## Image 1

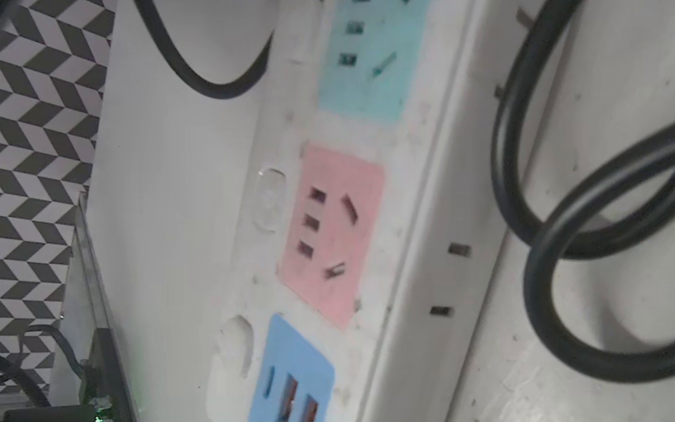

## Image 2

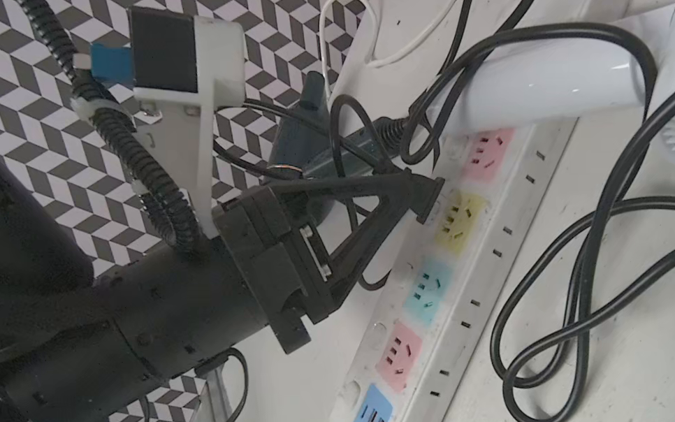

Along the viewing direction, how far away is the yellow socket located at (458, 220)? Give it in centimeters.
about 26 centimeters

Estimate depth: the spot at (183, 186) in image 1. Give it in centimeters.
about 27 centimeters

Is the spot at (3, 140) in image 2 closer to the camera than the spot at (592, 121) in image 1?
no

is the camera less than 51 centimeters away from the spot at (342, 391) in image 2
yes

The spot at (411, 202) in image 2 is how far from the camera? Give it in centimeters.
about 26 centimeters

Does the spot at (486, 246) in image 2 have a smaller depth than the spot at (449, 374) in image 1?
no

